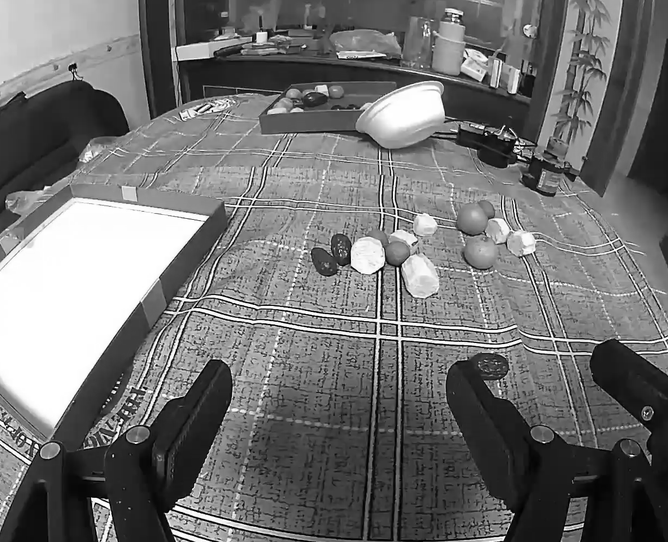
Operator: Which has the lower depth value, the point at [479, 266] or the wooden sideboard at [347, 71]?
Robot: The point at [479, 266]
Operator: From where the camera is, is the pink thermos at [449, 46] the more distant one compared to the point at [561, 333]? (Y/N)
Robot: Y
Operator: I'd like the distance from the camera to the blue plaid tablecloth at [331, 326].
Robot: 23.7 cm
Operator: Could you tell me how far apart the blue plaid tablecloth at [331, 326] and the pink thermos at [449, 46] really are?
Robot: 79.4 cm
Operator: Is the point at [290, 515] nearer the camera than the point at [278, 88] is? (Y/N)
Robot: Y
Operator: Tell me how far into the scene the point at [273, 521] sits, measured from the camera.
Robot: 13.5 cm
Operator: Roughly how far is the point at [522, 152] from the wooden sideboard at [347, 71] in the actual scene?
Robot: 52.7 cm
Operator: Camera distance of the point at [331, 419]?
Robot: 18.4 cm
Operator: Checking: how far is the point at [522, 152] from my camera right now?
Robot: 50.8 cm
